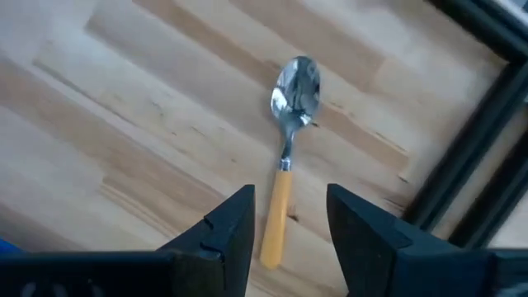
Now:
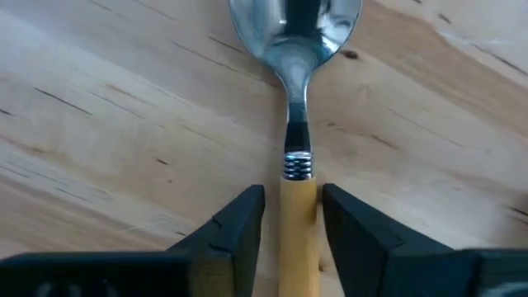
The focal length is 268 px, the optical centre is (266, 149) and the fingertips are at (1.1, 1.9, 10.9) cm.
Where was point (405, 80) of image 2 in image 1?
[336, 136]
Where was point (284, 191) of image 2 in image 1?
[277, 176]
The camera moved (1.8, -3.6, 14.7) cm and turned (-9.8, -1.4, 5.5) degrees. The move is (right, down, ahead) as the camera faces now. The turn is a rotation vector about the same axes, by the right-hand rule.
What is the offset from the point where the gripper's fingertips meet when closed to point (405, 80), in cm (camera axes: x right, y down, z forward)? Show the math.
In image 1: (336, 136)
Lens distortion: small
Without the rotation = (336, 136) rotated by (9.8, 1.4, -5.5) degrees = (341, 82)
Disparity in x = 341 - 405 = -64 px
Pixels from centre = 341 - 266 = 75 px
Depth = (focal length × move right - pixels from centre × move ahead) / disparity = (268 × 1.8 - 75 × 14.7) / (-64) = (482.4 - 1102.5) / (-64) = -620.1 / (-64) = 9.7 cm
Right of the camera = (x - centre x) × depth / focal length = (405 - 266) × 9.7 / 268 = 5.0 cm
Down from the camera = (y - centre y) × depth / focal length = (80 - 149) × 9.7 / 268 = -2.5 cm
From the fingertips = (right, down, depth) - fingertips = (5.0, -2.5, 9.7) - (1.1, 1.9, 10.9) = (3.9, -4.4, -1.2) cm
Would closing now pinch that exact spot? no
